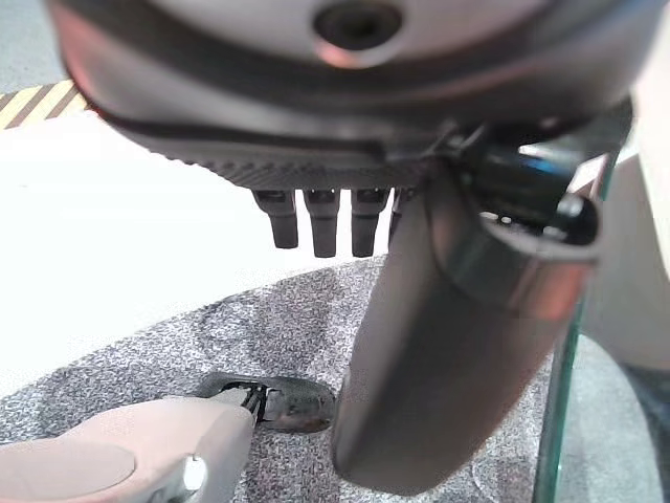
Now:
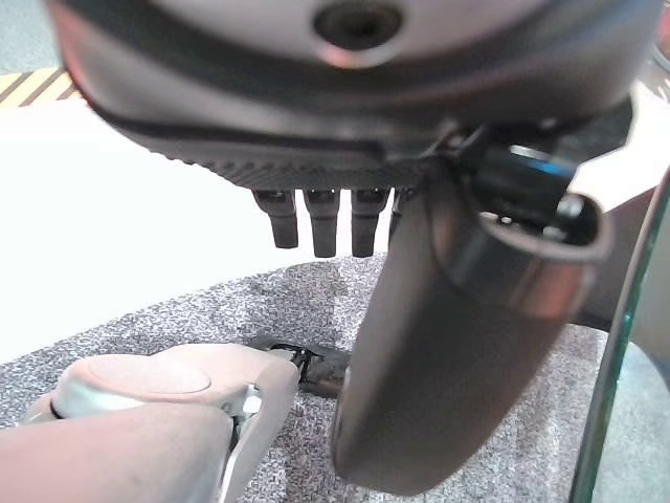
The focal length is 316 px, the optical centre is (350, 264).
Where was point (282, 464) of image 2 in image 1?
out of view
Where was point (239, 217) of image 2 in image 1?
[179, 246]
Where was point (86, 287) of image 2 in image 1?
[10, 344]
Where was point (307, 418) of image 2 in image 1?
[272, 458]
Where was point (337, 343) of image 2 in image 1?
[299, 370]
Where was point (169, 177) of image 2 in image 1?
[96, 211]
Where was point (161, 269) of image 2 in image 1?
[94, 314]
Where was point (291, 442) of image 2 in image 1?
[257, 487]
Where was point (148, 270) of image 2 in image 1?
[78, 317]
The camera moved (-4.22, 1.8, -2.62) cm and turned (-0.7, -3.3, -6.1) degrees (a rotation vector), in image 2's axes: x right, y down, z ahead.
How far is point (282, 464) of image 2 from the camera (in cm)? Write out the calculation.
In image 1: out of view, so can't triangulate
Estimated depth ≈ 43.0 cm
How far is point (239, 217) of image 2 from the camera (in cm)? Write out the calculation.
In image 1: (179, 246)
Lens distortion: small
With the camera's turn undone = (179, 246) rotated by (0.7, 3.3, 6.1) degrees = (205, 226)
Parallax in x = 205 - 239 = -34 px
Pixels from centre = 205 - 350 = -145 px
Depth = (focal length × move right - pixels from centre × move ahead) / parallax = (316 × (-4.22) - (-145) × (-2.62)) / (-34) = (-1333.52 - 379.9) / (-34) = -1713.42 / (-34) = 50.4 cm
